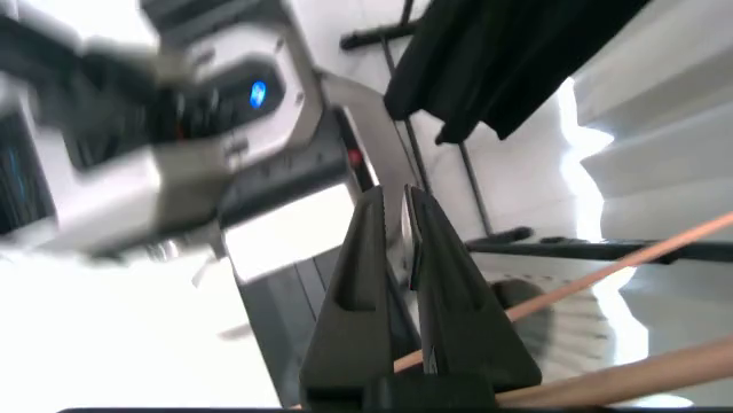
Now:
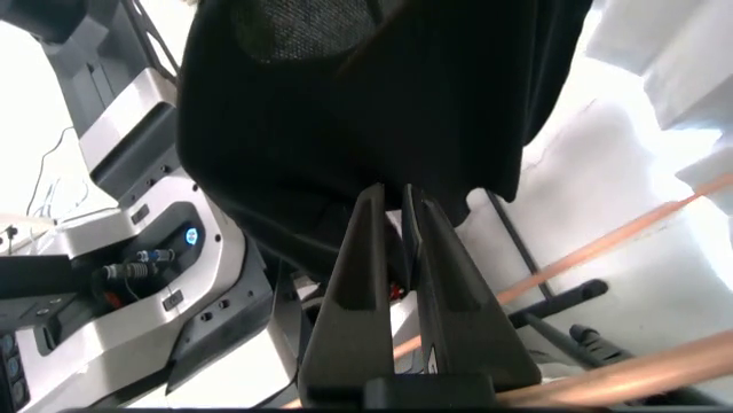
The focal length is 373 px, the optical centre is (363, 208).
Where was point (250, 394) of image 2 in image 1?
[321, 237]
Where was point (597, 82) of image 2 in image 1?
hidden
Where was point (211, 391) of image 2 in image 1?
[279, 231]
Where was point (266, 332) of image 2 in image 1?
[348, 185]
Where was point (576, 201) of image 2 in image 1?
[515, 168]
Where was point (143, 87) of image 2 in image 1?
out of view
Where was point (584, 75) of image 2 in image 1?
hidden
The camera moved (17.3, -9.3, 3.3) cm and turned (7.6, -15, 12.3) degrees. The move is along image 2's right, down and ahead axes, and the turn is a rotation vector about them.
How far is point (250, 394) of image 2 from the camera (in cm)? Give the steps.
Same point in image 1: (321, 237)
Lens distortion: small
Without the rotation = (321, 237) rotated by (-7.6, 15, -12.3) degrees = (432, 286)
Shift in x = 432 - 250 = 182 px
Pixels from centre = 432 - 363 = 69 px
Depth = (focal length * move right - pixels from centre * move ahead) / shift = (373 * 17.3 - 69 * 3.3) / 182 = (6452.9 - 227.7) / 182 = 6225.2 / 182 = 34.2 cm
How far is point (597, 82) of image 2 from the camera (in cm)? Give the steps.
Same point in image 1: hidden, so can't triangulate
Depth ≈ 100.4 cm
